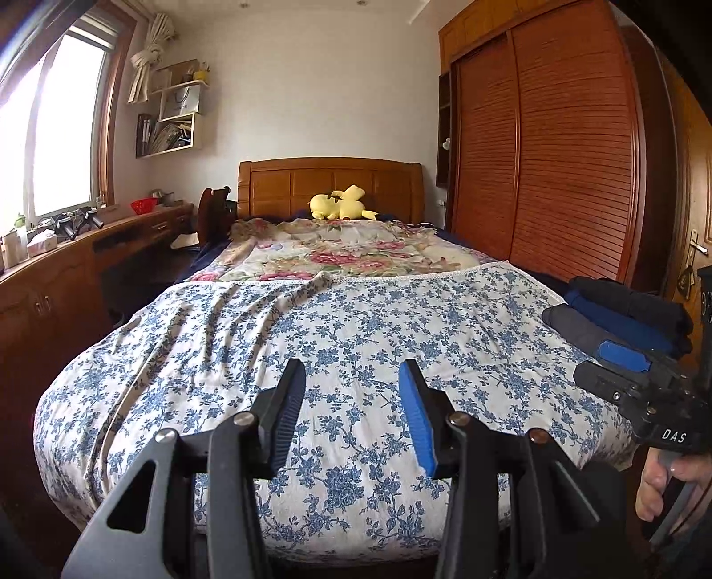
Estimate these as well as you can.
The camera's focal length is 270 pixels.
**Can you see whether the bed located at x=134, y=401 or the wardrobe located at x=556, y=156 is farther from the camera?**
the wardrobe

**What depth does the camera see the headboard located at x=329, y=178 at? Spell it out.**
seventy-seven inches

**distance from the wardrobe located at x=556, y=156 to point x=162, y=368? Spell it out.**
sixty inches

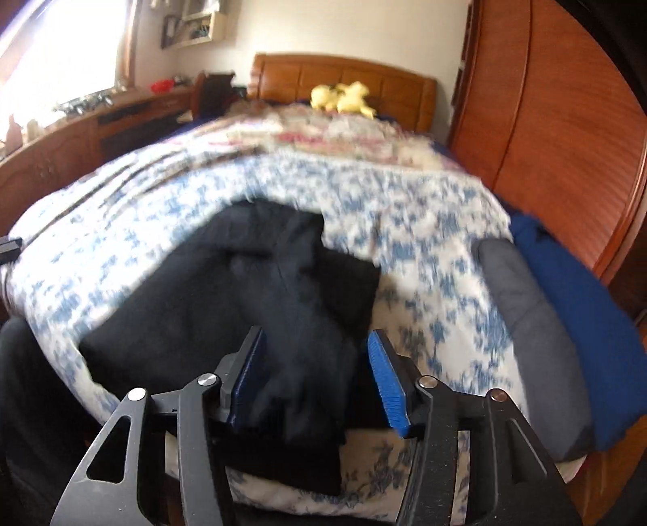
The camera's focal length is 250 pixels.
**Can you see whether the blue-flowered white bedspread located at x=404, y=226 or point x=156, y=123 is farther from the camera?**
point x=156, y=123

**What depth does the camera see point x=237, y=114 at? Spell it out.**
fifty-three inches

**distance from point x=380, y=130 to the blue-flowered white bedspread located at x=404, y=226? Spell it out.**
forty-six inches

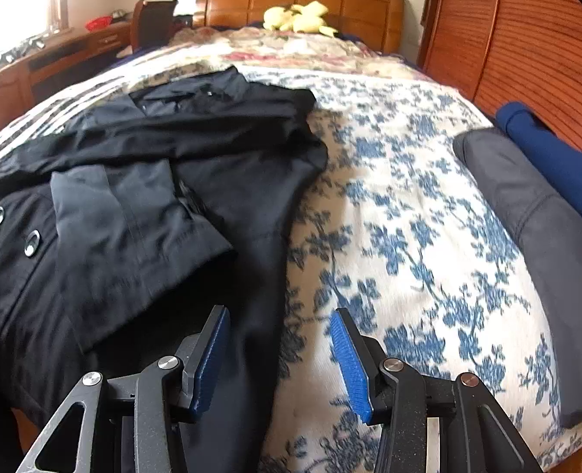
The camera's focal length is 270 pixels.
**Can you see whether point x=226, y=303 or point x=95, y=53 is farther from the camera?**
point x=95, y=53

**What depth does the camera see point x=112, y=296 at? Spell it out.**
five inches

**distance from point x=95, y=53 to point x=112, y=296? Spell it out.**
seventy-five inches

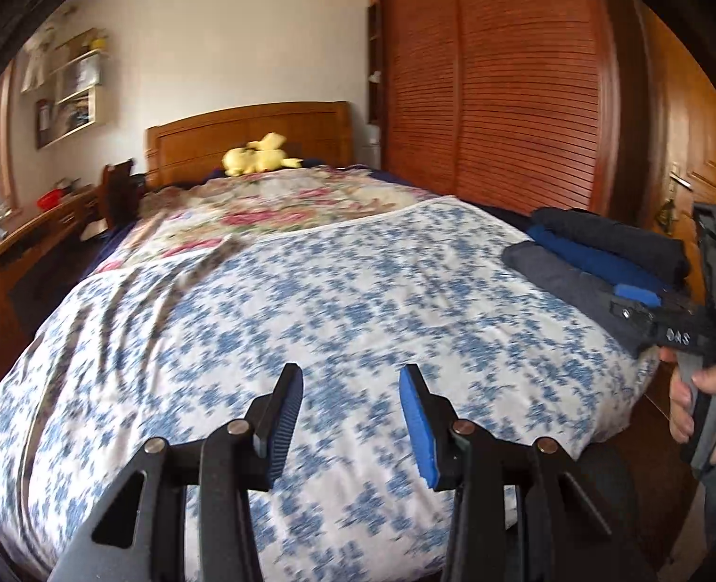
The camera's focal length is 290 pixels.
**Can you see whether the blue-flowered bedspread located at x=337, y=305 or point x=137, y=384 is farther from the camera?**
the blue-flowered bedspread located at x=337, y=305

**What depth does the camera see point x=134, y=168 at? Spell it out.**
fifty-seven inches

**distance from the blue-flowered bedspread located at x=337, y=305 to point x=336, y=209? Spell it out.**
twenty-five inches

